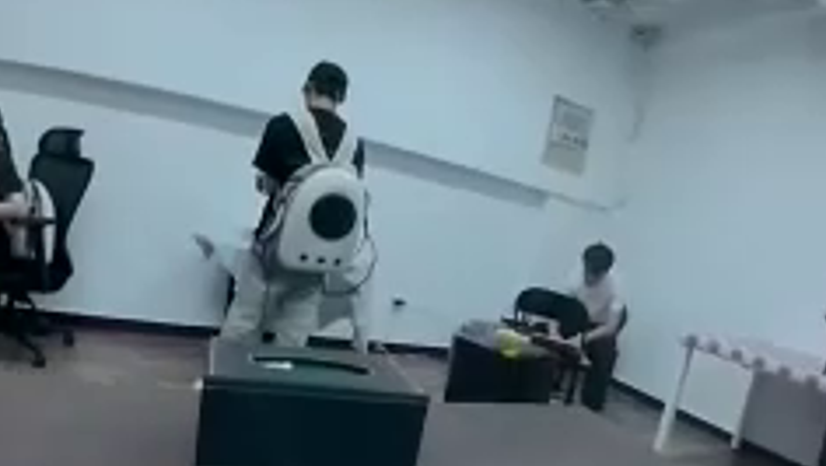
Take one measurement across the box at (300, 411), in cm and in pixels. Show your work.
True size ≈ 21.6 cm
Edges: (202, 408), (426, 417)
Size in the image = √((426 − 202)² + (417 − 408)²) = 224 px
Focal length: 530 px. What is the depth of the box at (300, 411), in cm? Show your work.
Depth = focal length × true size / size in the image = 530 × 21.6 / 224 = 51.1 cm
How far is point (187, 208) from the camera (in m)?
3.29
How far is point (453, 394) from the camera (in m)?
2.94
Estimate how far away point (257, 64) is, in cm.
322.6
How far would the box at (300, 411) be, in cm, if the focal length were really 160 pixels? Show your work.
Depth = focal length × true size / size in the image = 160 × 21.6 / 224 = 15.4 cm
